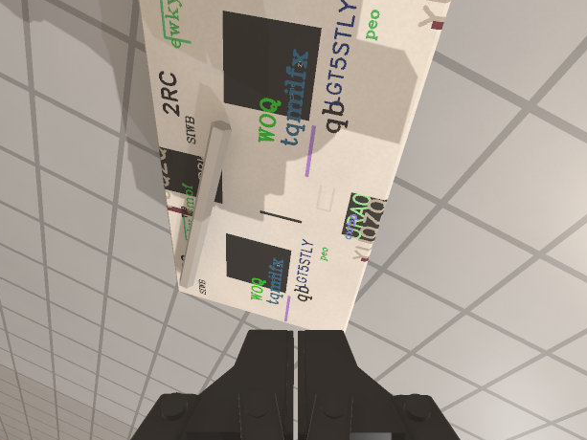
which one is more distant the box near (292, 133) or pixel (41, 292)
It's pixel (41, 292).
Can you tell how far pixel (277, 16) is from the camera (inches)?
About 3.0 in from the camera.
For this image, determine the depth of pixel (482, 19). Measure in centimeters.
Somewhere near 9.6 cm.
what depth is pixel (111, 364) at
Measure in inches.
Roughly 11.1 in.
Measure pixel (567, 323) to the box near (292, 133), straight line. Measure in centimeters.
Estimated: 13.3 cm.
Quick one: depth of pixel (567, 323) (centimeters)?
Estimated at 14.6 cm.
